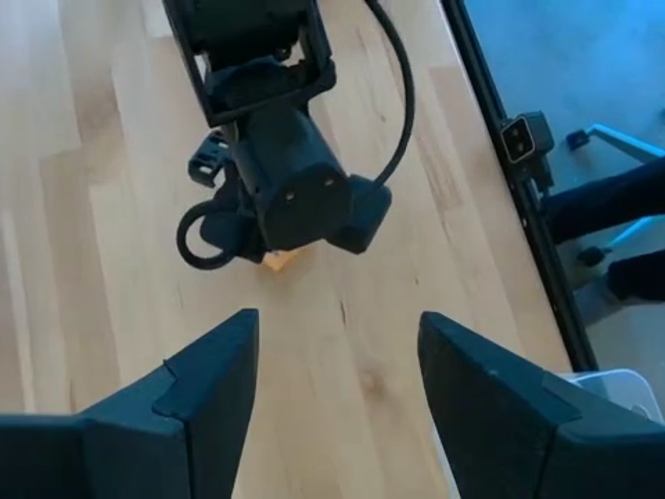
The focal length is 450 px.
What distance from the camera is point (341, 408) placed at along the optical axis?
465 mm

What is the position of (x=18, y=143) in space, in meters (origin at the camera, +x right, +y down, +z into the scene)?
(-0.354, -0.120, 0.479)

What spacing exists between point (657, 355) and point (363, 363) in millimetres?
1240

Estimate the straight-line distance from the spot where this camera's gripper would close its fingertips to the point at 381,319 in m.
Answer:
0.391

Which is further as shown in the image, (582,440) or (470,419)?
(470,419)

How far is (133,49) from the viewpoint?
1.724 feet

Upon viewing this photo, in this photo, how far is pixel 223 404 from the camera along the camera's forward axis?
7.4 cm

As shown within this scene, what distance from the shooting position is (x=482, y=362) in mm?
79

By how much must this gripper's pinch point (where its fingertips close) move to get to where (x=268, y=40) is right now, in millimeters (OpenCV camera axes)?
(-40, -142, 151)

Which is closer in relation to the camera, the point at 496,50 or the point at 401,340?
the point at 401,340

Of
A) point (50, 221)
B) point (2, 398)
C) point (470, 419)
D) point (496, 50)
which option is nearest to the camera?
point (470, 419)

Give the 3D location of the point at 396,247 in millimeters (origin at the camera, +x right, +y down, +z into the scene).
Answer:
(72, -2, 516)

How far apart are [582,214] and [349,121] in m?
0.933

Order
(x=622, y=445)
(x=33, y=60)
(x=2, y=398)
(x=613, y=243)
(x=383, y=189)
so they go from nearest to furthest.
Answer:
(x=622, y=445)
(x=383, y=189)
(x=2, y=398)
(x=33, y=60)
(x=613, y=243)

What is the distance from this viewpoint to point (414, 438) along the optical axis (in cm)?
47.0

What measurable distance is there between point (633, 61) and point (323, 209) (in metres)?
1.747

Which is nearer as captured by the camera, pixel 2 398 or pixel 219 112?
pixel 219 112

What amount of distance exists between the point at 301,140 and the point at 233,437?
194mm

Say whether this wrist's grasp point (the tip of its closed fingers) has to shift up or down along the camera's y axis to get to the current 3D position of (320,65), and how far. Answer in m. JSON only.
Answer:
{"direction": "up", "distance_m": 0.130}

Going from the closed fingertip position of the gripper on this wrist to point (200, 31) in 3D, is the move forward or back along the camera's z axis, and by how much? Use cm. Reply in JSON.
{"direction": "forward", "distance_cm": 12.8}

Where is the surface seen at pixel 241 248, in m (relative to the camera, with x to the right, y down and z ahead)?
(-0.069, 0.000, 0.337)

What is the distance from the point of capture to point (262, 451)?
44.4 cm

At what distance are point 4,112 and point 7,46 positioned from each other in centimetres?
8.8

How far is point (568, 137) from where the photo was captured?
1458 mm

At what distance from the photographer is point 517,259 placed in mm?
535

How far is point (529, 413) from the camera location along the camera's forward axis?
65mm

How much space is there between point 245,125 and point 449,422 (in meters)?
0.217
